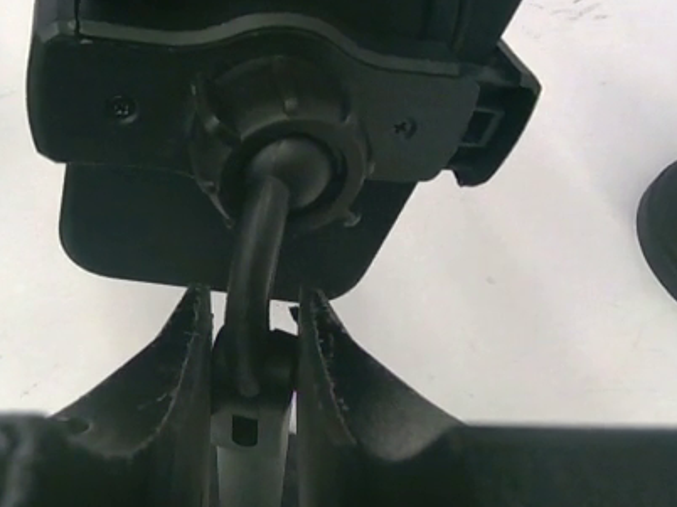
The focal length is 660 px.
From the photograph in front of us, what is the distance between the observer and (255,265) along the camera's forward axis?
0.108 metres

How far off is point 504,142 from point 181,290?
214 millimetres

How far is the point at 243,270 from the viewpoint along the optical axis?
0.108 meters

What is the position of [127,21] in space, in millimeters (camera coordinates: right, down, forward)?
(-34, -37, 101)

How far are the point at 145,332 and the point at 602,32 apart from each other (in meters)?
0.341

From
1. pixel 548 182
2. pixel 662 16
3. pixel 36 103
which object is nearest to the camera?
pixel 36 103

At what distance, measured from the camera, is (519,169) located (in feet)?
1.216

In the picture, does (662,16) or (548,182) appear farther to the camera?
(662,16)

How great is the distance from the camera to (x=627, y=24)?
1.447 feet

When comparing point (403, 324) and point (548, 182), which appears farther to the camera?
point (548, 182)

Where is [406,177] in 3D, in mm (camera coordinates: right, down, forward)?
(13, -15, 131)

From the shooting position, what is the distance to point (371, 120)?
117 millimetres

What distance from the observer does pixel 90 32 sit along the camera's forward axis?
0.318ft

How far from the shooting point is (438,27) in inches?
4.71

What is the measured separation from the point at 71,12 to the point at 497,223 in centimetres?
28.1

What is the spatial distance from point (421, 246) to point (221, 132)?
245mm

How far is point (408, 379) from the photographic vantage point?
11.87 inches

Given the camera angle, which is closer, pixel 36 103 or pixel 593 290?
pixel 36 103

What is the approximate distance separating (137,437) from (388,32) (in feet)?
0.266

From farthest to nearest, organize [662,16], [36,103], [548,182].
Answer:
[662,16] > [548,182] > [36,103]

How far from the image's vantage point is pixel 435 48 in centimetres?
11.8

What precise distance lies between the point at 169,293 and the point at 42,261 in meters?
0.068

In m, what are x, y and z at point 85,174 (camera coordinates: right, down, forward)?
(-0.051, -0.016, 0.128)
